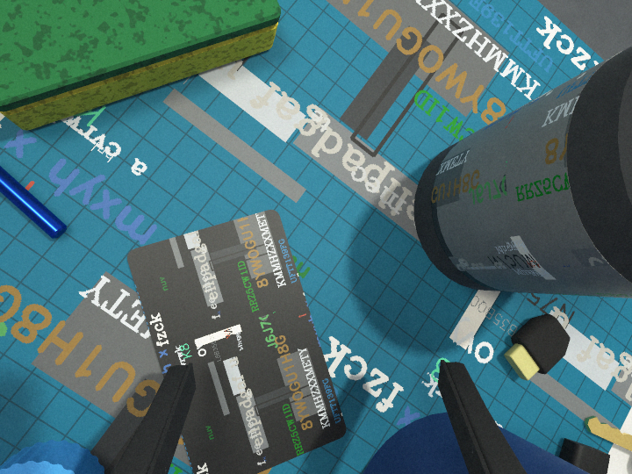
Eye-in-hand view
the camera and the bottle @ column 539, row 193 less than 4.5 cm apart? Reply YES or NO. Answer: NO
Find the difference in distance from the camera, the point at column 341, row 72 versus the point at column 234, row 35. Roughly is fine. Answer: Approx. 3 cm
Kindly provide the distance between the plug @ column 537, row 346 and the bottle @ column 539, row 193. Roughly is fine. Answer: Approx. 9 cm
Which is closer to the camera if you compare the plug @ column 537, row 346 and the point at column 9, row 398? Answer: The point at column 9, row 398
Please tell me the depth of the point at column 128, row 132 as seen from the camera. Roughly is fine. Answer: Approx. 16 cm
